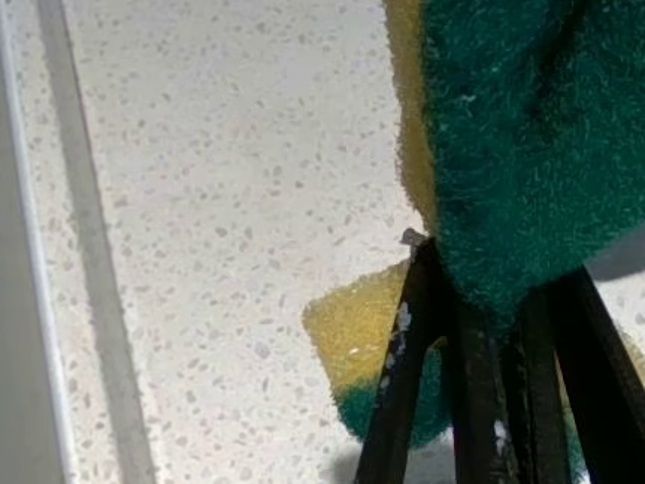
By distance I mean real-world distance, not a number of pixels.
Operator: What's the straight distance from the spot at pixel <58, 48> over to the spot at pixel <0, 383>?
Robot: 6.9 in
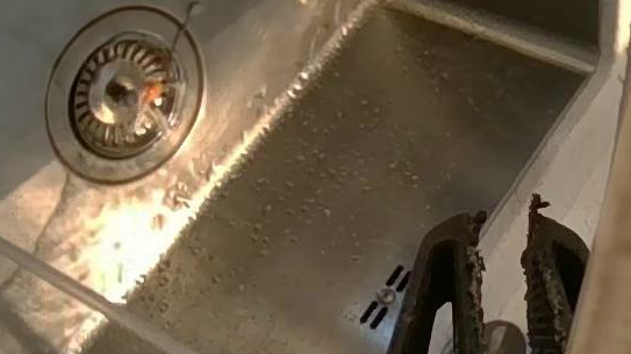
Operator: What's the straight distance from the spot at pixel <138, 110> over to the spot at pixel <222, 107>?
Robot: 2.8 in
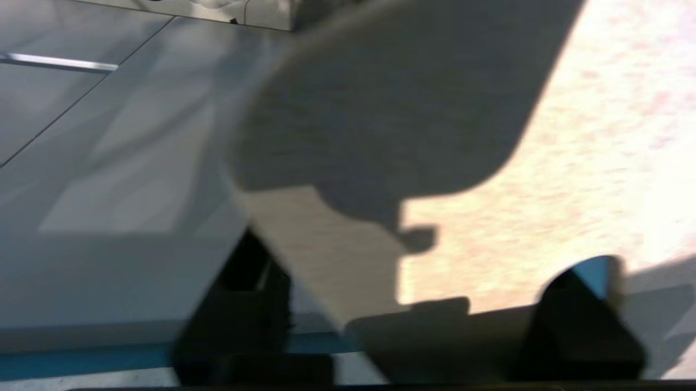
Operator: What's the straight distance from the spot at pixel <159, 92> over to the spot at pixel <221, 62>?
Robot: 5.5 in
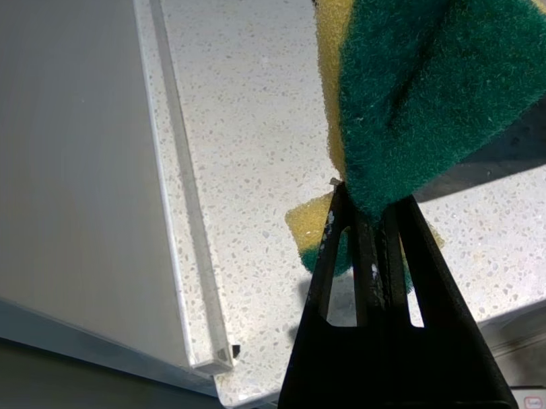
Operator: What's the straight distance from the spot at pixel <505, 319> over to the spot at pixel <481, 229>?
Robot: 2.8 in
